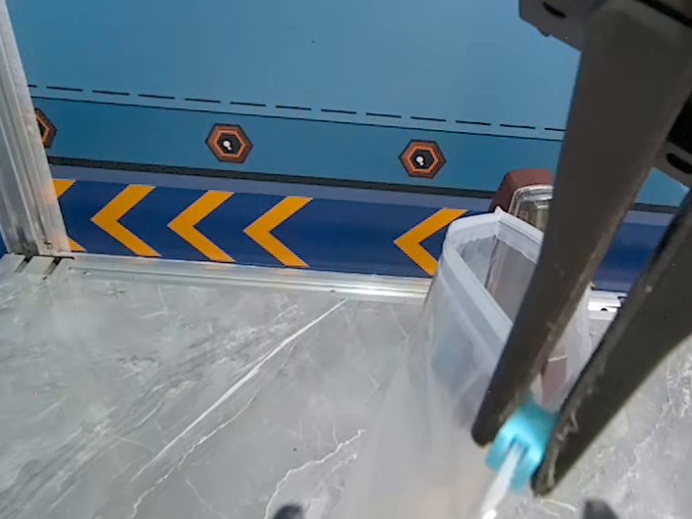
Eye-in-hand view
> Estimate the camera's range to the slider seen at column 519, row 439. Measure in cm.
Somewhere near 12.1 cm.
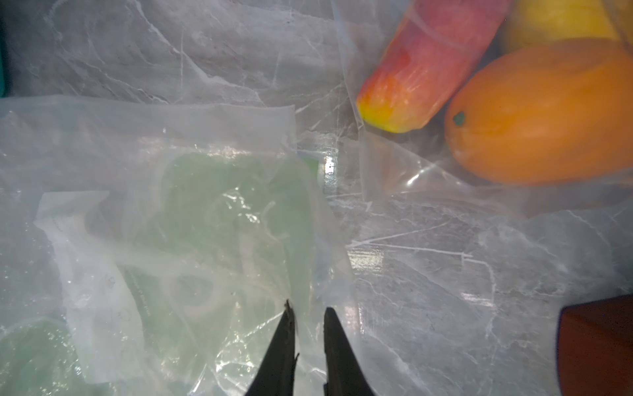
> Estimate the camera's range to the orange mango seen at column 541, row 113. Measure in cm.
Somewhere near 10.7 cm.
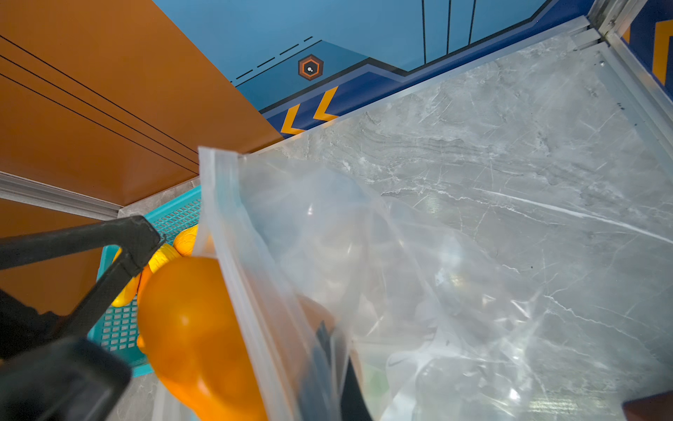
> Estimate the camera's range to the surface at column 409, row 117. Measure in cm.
Somewhere near 42.8 cm.
